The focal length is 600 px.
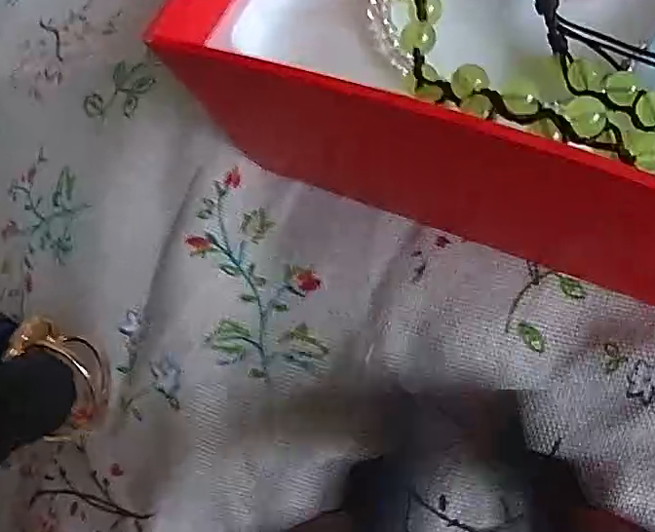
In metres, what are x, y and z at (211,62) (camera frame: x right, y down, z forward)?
(-0.021, -0.035, 0.099)

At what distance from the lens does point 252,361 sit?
13.8 centimetres

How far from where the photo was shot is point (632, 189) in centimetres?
7.1

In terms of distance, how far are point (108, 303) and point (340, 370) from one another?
66 mm

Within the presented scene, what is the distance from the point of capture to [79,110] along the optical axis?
17.7 centimetres

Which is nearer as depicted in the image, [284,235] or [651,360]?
[651,360]

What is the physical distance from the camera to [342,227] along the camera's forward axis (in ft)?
0.465

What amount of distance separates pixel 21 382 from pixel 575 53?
0.419 ft

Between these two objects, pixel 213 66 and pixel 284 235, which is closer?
pixel 213 66

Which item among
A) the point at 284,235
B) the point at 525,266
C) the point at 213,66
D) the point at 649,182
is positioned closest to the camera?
the point at 649,182

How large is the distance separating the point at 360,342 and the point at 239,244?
0.131 feet

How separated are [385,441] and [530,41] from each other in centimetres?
8.5

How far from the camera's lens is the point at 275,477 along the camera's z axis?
0.129 meters

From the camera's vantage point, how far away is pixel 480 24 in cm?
10.6

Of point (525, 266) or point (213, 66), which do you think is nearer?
point (213, 66)

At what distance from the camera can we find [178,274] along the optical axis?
5.80 inches

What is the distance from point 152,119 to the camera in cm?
16.2

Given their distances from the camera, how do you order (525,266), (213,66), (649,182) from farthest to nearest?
1. (525,266)
2. (213,66)
3. (649,182)

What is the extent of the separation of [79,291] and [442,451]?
0.342 feet

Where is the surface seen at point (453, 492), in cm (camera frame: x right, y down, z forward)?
(2.4, 4.6, 11.5)

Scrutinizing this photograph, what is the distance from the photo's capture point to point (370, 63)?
11.1cm

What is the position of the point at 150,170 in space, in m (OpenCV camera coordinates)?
(-0.049, -0.025, 0.158)

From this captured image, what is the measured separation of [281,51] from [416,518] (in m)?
0.099
